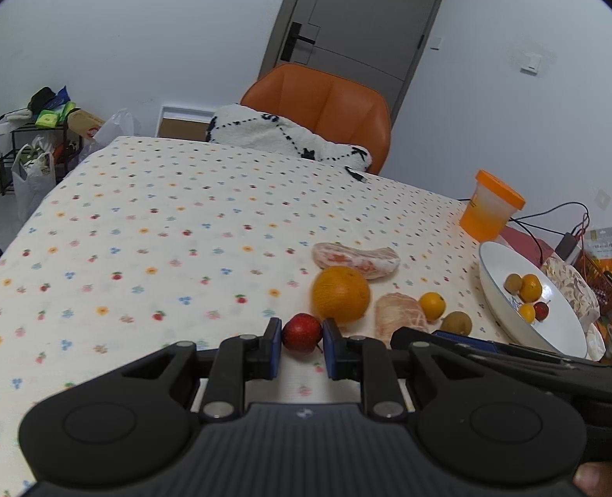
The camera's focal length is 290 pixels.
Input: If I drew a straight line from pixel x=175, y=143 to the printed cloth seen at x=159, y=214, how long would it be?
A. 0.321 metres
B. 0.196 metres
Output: B
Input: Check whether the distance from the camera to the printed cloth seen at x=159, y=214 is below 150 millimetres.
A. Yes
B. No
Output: B
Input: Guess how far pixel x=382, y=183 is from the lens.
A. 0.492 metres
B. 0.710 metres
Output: A
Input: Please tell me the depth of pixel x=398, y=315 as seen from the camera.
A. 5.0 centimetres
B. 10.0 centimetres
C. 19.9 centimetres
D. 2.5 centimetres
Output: C
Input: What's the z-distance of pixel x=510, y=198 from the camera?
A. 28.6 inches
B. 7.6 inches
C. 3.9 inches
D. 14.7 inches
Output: D
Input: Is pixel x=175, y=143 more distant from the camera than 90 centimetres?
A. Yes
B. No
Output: B
